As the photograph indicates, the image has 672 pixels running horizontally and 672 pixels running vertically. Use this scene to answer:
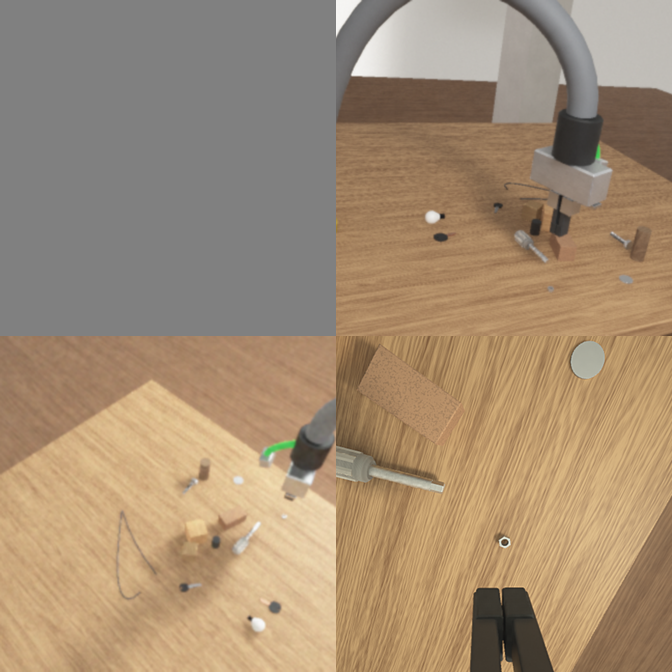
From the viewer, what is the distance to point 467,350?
0.17 m

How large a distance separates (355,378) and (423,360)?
54 mm

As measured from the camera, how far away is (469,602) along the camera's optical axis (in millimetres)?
218

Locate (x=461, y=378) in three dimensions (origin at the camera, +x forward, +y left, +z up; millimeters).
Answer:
(175, 33, 96)

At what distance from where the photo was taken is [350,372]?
0.17 metres

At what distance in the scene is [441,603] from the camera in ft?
0.71

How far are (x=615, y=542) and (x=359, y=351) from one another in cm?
26.2

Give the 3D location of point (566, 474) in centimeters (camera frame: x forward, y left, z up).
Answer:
(20.0, -5.2, 2.5)

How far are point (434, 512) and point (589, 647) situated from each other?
1.18 metres

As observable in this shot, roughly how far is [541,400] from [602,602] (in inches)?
7.63

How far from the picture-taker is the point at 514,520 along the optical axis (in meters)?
0.20

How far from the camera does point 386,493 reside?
0.19 m

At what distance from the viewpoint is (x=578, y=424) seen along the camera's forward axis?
191 millimetres

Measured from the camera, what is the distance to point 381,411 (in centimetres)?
17.3

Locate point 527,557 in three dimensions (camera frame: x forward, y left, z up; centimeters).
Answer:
(21.3, -2.1, -5.0)

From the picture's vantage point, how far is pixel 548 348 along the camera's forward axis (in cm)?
17.7

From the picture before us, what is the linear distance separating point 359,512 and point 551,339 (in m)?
0.21
